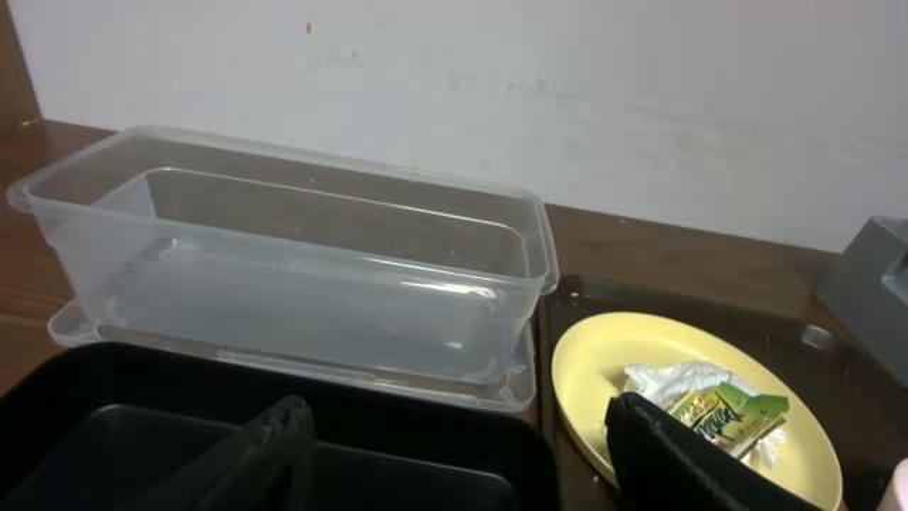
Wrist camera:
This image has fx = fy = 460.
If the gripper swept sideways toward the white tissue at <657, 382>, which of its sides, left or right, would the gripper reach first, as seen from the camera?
left
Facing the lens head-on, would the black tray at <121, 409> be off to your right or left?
right
